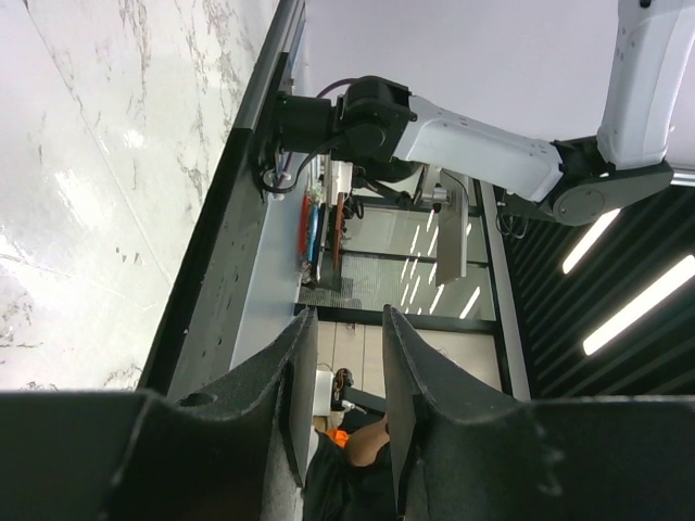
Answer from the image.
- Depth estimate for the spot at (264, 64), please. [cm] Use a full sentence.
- In camera coordinates, the spot at (264, 64) has a depth of 45.4 centimetres.
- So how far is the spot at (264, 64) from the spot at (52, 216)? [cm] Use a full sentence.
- The actual distance between the spot at (264, 64) and the spot at (52, 216) is close to 36.8 centimetres.
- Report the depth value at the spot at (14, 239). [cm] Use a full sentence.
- In this image, the depth of the spot at (14, 239) is roughly 12.7 centimetres.
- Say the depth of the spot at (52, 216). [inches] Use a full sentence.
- The z-distance from the camera to the spot at (52, 216) is 5.6 inches.
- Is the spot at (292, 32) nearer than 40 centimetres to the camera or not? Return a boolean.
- False
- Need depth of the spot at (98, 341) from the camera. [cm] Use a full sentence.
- Measured from the camera, the spot at (98, 341) is 17.8 centimetres away.
